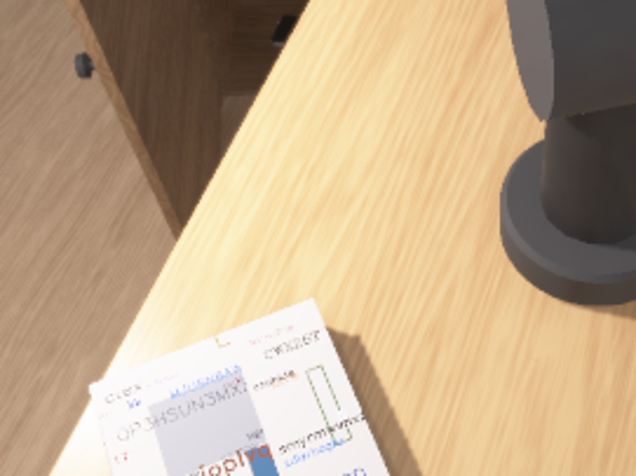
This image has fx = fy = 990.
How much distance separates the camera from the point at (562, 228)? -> 58.5 cm
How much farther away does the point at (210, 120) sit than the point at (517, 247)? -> 88.0 cm
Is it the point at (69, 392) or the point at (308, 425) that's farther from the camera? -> The point at (69, 392)
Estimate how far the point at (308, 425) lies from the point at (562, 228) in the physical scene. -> 19.1 cm
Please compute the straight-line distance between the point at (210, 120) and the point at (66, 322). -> 35.3 cm
